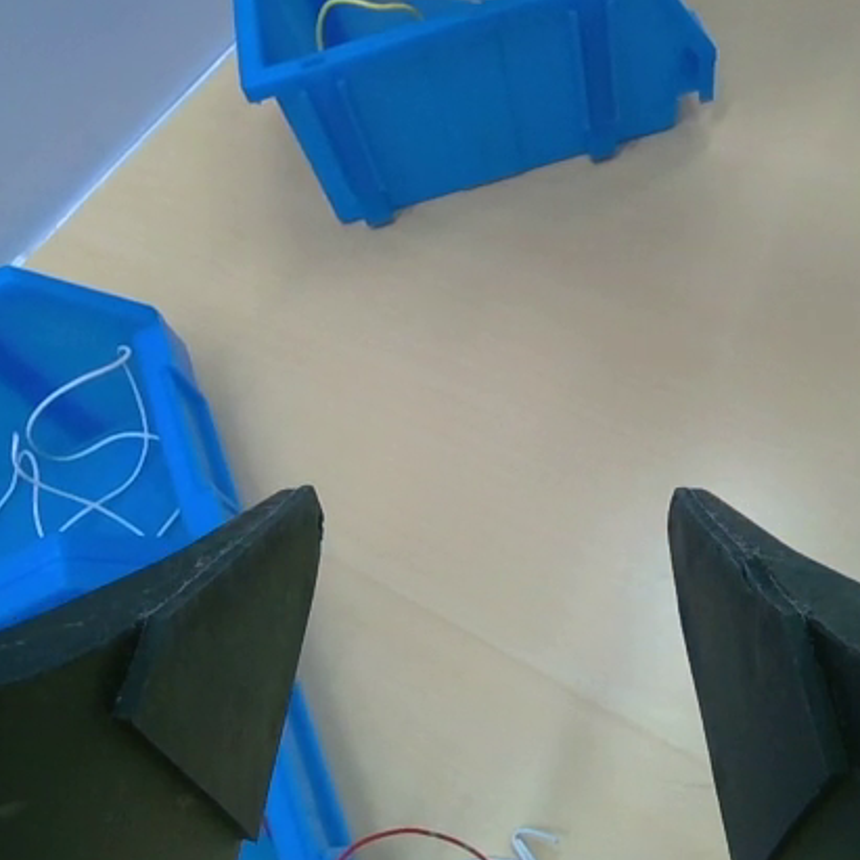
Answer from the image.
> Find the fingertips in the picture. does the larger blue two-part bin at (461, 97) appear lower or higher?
higher
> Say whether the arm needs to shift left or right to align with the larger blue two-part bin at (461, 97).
left
